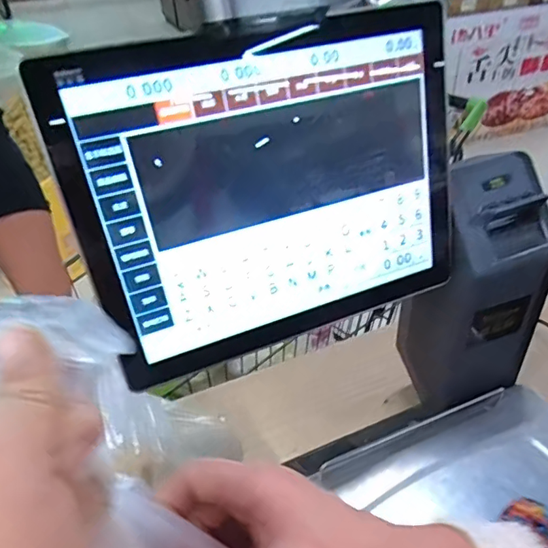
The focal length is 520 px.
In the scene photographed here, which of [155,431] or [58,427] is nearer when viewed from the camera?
[58,427]

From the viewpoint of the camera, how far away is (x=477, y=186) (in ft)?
1.82

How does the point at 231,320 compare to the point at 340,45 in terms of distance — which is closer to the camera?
the point at 340,45

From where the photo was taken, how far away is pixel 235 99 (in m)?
0.43

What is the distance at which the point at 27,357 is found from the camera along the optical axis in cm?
17.1

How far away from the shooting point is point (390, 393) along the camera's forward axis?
0.81 meters

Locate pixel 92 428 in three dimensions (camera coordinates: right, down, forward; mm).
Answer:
(-60, 52, 177)

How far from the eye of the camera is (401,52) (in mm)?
467

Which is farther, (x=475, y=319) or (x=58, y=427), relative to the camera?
(x=475, y=319)

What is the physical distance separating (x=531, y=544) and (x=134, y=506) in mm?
220

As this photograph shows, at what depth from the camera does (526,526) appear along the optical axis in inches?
11.50

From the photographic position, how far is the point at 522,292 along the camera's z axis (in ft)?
1.93

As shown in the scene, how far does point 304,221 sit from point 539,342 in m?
0.60

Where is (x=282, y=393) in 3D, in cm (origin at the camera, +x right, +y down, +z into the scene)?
(1.5, 19.9, 86.2)

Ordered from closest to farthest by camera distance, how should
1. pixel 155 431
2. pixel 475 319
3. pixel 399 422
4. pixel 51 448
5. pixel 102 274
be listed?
pixel 51 448 < pixel 102 274 < pixel 155 431 < pixel 475 319 < pixel 399 422

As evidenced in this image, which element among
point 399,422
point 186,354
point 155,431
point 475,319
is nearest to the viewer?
point 186,354

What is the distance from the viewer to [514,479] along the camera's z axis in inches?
22.44

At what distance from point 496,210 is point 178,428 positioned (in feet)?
1.41

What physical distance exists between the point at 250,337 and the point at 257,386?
395 millimetres

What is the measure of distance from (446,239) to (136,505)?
1.409ft

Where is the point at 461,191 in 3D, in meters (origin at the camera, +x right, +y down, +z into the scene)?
(0.197, -0.086, 0.544)

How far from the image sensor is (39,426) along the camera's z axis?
16.0 cm

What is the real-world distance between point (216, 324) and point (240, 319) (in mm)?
23
